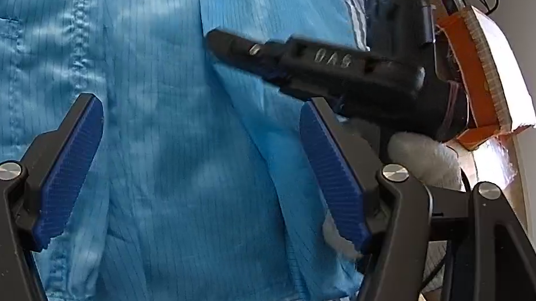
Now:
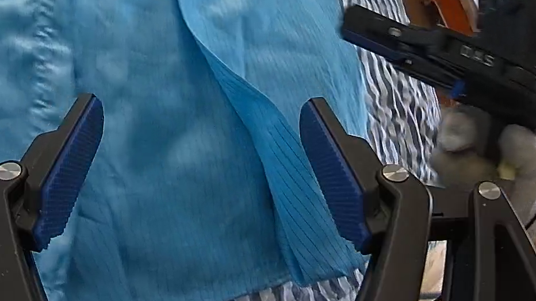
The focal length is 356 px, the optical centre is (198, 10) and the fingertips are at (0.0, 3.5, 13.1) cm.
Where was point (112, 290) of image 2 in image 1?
out of view
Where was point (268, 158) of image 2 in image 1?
[282, 186]
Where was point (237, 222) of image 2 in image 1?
[251, 244]
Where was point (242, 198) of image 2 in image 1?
[257, 222]
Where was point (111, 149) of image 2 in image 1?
[139, 173]
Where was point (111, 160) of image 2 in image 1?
[139, 183]
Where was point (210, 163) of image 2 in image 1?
[229, 189]
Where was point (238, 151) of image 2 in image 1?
[255, 179]
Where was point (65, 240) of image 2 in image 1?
[93, 255]
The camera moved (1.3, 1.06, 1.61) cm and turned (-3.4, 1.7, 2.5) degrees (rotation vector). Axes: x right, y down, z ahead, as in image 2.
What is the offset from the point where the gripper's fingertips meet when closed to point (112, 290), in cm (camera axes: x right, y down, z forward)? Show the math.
Match in image 1: out of view, so can't triangulate
Estimated depth: about 14.9 cm
Right of the camera: about -4.9 cm
Down from the camera: about 15.7 cm
Offset = (right, down, depth) - fingertips = (-4.9, 15.7, 14.9) - (0.0, 3.5, 13.1) = (-4.9, 12.2, 1.8) cm
If I closed now, would that point be between the fingertips? no
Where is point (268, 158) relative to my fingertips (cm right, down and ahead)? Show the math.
Match in image 1: (282, 186)
Lens distortion: too large to triangulate
Estimated depth: about 23.3 cm
Right of the camera: about 5.0 cm
Down from the camera: about 10.5 cm
Offset = (right, down, depth) - fingertips = (5.0, 10.5, 23.3) - (0.0, 3.5, 13.1) = (5.0, 7.0, 10.2) cm
If I closed now, would that point be between the fingertips? no
